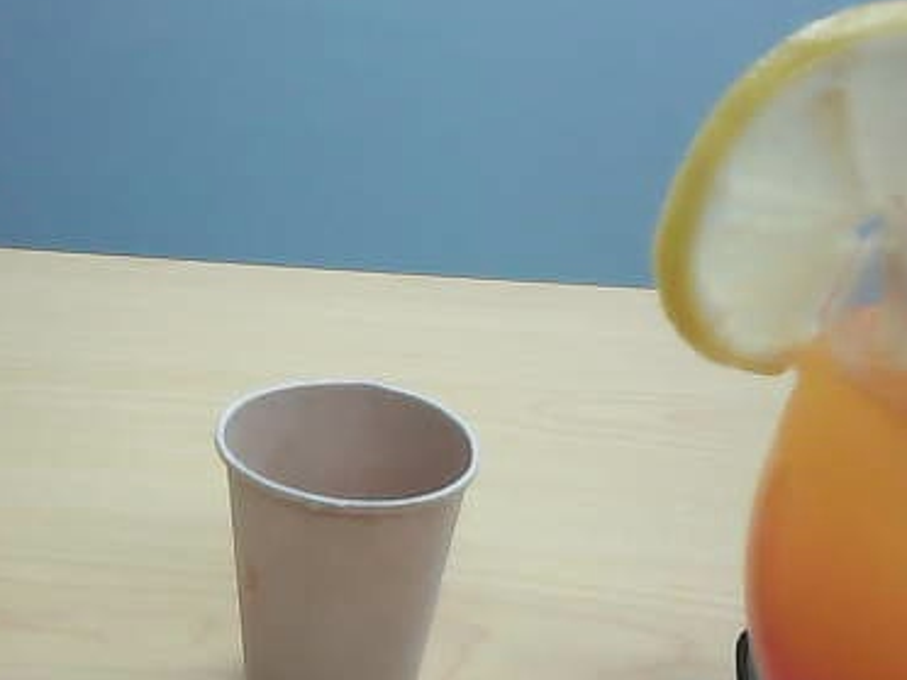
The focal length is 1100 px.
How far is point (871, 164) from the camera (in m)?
0.151
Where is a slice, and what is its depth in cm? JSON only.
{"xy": [859, 179], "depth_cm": 15.2}
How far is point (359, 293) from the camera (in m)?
0.682
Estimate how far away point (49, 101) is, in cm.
68.4
